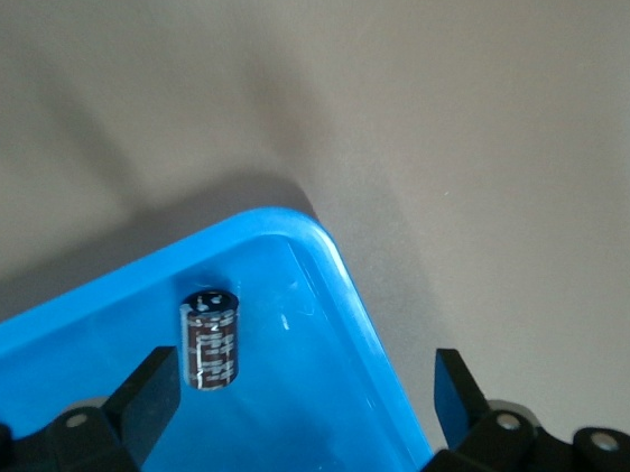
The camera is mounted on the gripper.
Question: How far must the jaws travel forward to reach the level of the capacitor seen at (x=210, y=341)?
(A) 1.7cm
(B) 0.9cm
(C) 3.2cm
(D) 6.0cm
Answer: D

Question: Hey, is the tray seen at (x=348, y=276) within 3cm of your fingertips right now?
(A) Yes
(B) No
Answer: B

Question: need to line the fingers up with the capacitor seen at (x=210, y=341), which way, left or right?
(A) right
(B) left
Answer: B

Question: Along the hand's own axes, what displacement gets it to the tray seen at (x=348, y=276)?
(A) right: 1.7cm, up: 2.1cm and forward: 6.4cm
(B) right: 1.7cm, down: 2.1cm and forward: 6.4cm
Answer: A

